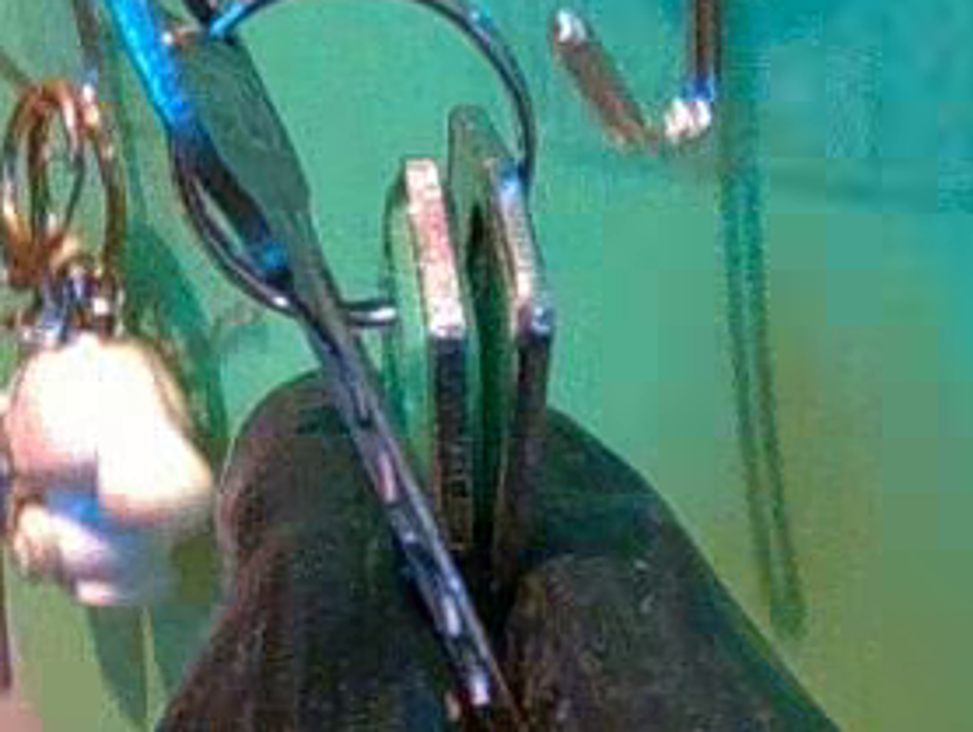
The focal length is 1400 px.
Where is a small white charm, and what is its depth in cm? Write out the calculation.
Location: (117, 485)
Endpoints: (96, 336), (120, 604)
Size in the image = √((120 − 96)² + (604 − 336)²) = 269 px
Physical size ≈ 4.0 cm
Distance from the camera = focal length × physical size ÷ size in the image = 1400 × 4.0 ÷ 269 = 20.8 cm
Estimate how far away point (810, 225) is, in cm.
11.8
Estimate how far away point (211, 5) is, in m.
0.085
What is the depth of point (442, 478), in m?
0.078
